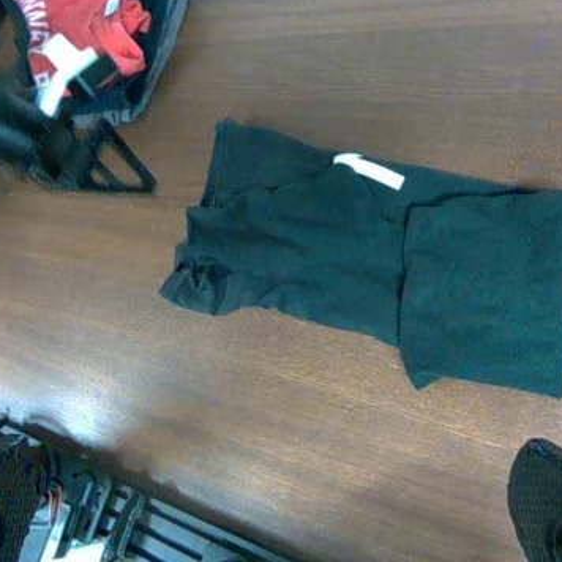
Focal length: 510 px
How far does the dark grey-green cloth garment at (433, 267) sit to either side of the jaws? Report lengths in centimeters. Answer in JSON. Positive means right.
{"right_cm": 14.3}
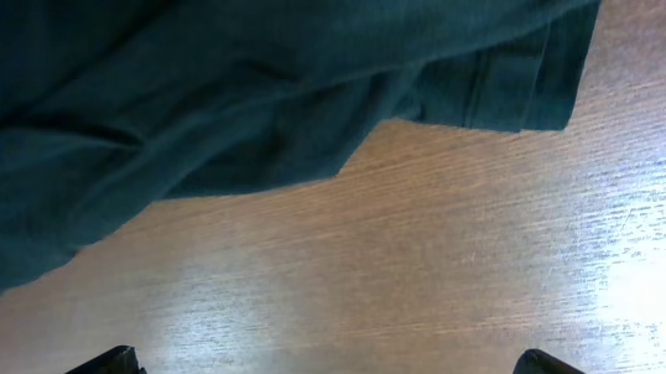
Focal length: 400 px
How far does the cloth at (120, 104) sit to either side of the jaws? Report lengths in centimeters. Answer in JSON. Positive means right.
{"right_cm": -11.6}
